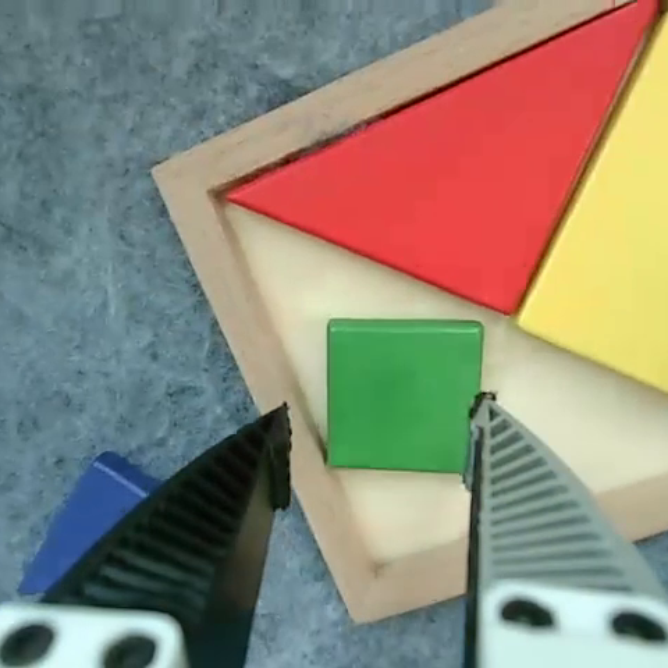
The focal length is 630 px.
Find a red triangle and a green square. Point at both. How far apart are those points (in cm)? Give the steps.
Red triangle: at (451, 191), depth ≈ 13.4 cm
Green square: at (404, 376), depth ≈ 14.4 cm
Gap in the image plane ≈ 4.1 cm
Depth gap = 14.4 - 13.4 = 1.0 cm
Straight-line distance = sqrt(gap in the image plane^2 + depth gap^2) = sqrt(4.1^2 + 1.0^2) = 4.2 cm
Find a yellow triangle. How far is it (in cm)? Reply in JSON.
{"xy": [642, 288], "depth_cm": 13.4}
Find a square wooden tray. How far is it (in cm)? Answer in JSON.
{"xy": [388, 574], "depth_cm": 15.8}
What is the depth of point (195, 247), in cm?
14.3
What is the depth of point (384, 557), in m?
0.162
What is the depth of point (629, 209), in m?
0.131
